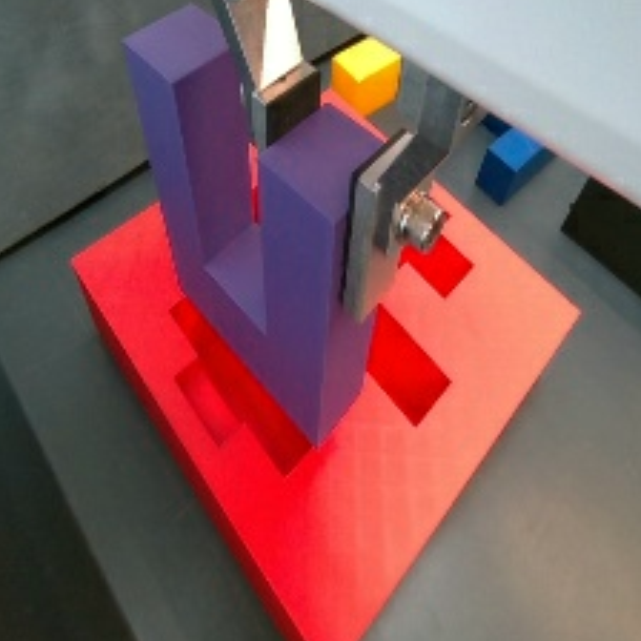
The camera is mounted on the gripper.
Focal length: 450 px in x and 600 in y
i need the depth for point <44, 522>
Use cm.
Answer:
22.1 cm
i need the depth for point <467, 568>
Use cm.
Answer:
26.4 cm
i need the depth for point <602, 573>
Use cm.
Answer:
27.2 cm
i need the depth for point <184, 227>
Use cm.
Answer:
19.7 cm
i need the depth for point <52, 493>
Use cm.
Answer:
24.6 cm
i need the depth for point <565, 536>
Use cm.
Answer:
28.0 cm
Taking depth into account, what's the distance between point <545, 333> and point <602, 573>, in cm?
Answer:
11.2 cm
